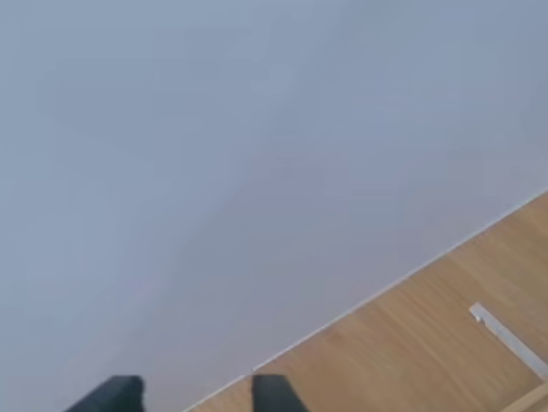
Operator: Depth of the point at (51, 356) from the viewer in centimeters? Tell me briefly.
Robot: Close to 37.3 cm.
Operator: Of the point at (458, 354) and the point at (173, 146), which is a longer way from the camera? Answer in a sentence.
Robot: The point at (458, 354), it's more distant.
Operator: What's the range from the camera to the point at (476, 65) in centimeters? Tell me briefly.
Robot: About 42.2 cm.
